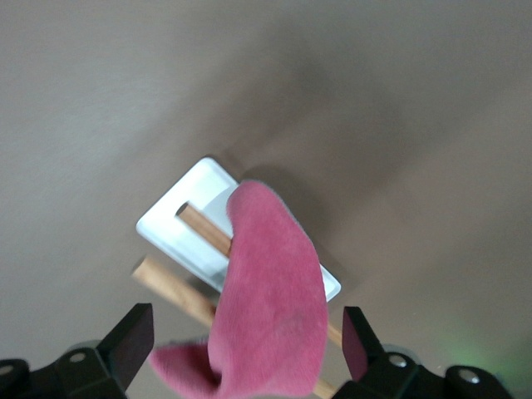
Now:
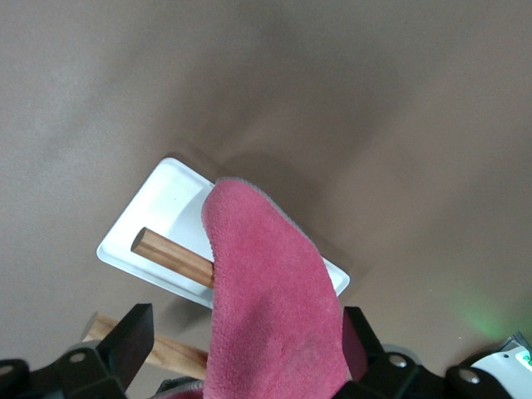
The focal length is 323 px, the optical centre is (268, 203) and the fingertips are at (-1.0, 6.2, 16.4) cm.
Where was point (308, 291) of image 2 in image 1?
[302, 277]
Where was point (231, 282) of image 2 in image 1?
[243, 254]
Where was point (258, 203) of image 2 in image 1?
[272, 202]
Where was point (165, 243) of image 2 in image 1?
[201, 215]
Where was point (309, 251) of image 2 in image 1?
[307, 247]
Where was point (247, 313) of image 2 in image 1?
[251, 281]
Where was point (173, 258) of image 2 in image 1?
[204, 228]
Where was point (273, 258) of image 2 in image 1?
[277, 246]
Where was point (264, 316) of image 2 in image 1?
[264, 287]
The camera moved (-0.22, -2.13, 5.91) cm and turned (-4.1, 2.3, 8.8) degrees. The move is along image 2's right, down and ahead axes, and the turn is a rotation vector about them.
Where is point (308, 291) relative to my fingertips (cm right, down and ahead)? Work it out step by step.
In image 1: (302, 277)
Lens distortion: small
With the camera's turn undone = (302, 277) rotated by (4.1, -2.3, -8.8) degrees = (298, 248)
Disparity in y = 248 − 291 = -43 px
Pixels from centre = 248 − 203 = 45 px
Depth = (focal length × move down − pixels from centre × move ahead) / disparity = (323 × (-2.13) − 45 × 5.91) / (-43) = (-687.99 − 265.95) / (-43) = -953.94 / (-43) = 22.2 cm
Right of the camera = (x − centre x) × depth / focal length = (308 − 268) × 22.2 / 323 = 2.7 cm
Down from the camera = (y − centre y) × depth / focal length = (291 − 203) × 22.2 / 323 = 6.0 cm
Offset = (right, down, depth) − fingertips = (2.7, 6.0, 22.2) − (-1.0, 6.2, 16.4) = (3.7, -0.2, 5.8) cm
Between the fingers? no
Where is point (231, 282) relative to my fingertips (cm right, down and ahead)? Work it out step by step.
In image 1: (243, 254)
Lens distortion: small
With the camera's turn undone = (243, 254) rotated by (4.1, -2.3, -8.8) degrees = (237, 235)
Disparity in y = 235 − 282 = -47 px
Pixels from centre = 235 − 203 = 32 px
Depth = (focal length × move down − pixels from centre × move ahead) / disparity = (323 × (-2.13) − 32 × 5.91) / (-47) = (-687.99 − 189.12) / (-47) = -877.11 / (-47) = 18.7 cm
Right of the camera = (x − centre x) × depth / focal length = (231 − 268) × 18.7 / 323 = -2.1 cm
Down from the camera = (y − centre y) × depth / focal length = (282 − 203) × 18.7 / 323 = 4.6 cm
Offset = (right, down, depth) − fingertips = (-2.1, 4.6, 18.7) − (-1.0, 6.2, 16.4) = (-1.1, -1.6, 2.3) cm
Between the fingers? no
